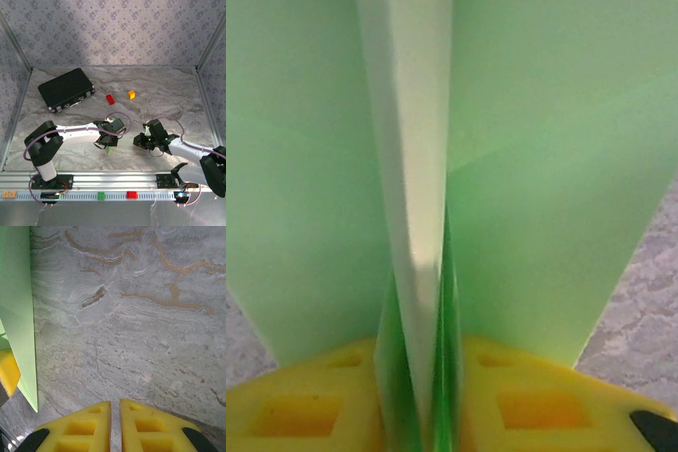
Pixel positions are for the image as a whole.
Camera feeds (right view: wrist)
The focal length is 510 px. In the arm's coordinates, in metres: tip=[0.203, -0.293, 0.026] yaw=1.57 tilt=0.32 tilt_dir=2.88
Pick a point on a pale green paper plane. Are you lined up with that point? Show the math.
Pale green paper plane: pixel (250, 81)
Where the gripper would land: (417, 363)
Offset right in the image: about -0.026 m
Offset up in the image: about 0.051 m
Image right, in the arm's axes = (cos(yaw), sin(yaw)) = (cos(1.57), sin(1.57)) = (0.001, 1.000)
Image up, in the arm's axes = (-sin(yaw), cos(yaw)) = (-1.000, 0.001)
Move = offset right * image right + offset up * image up = -0.026 * (0.001, 1.000) + 0.051 * (-1.000, 0.001) = (-0.051, -0.026) m
Goal = tip + move = (0.203, -0.293) + (-0.051, -0.026) = (0.152, -0.319) m
Distance to move = sqrt((-0.051)^2 + (-0.026)^2) = 0.057 m
Lined up (within 0.02 m)? 0.057 >= 0.02, so no
